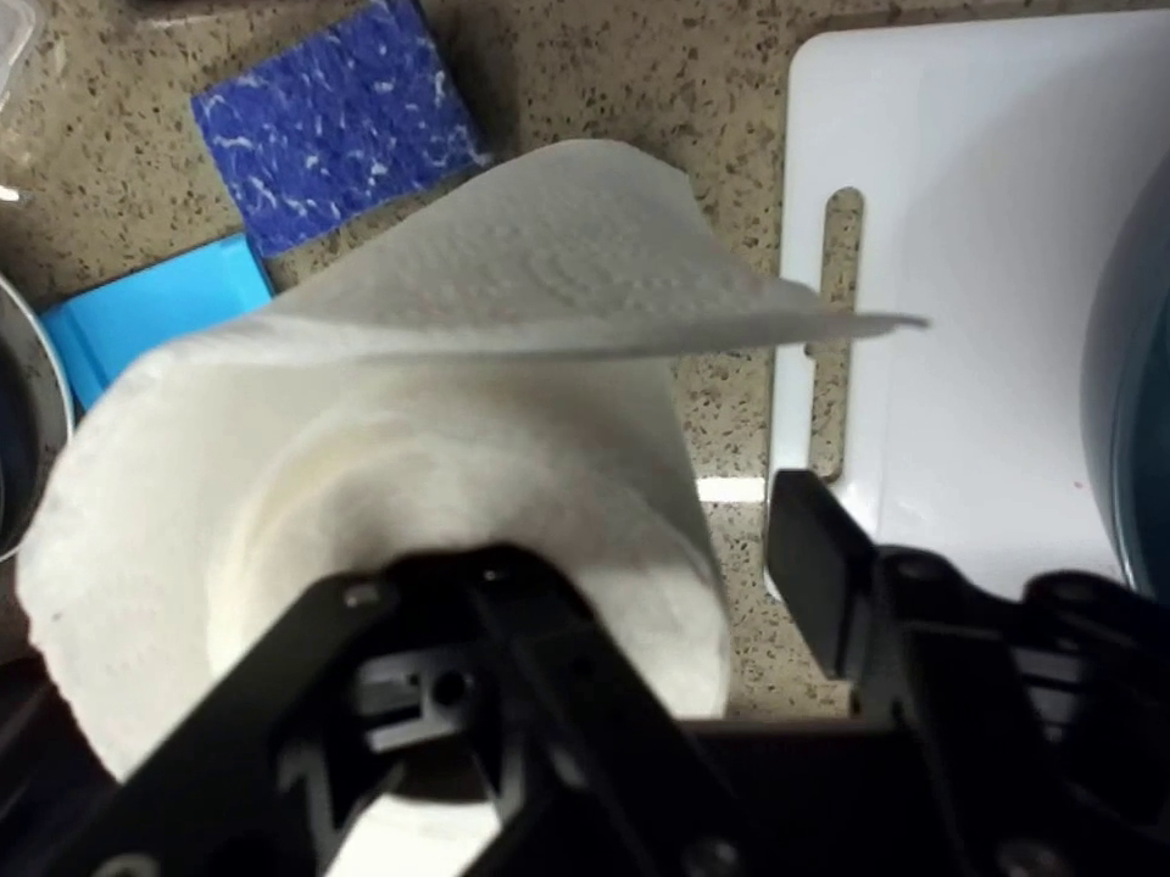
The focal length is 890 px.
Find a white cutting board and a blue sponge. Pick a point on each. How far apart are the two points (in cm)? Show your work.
White cutting board: pixel (997, 126), depth ≈ 34.5 cm
Blue sponge: pixel (335, 129), depth ≈ 35.2 cm
Offset across the image ≈ 25.6 cm
Depth offset = 35.2 − 34.5 = 0.7 cm
Total distance = √(offset across the image² + depth offset²) = √(25.6² + 0.7²) = 25.6 cm
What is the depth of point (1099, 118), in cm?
34.1
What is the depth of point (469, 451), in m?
0.133
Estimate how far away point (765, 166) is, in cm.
36.2
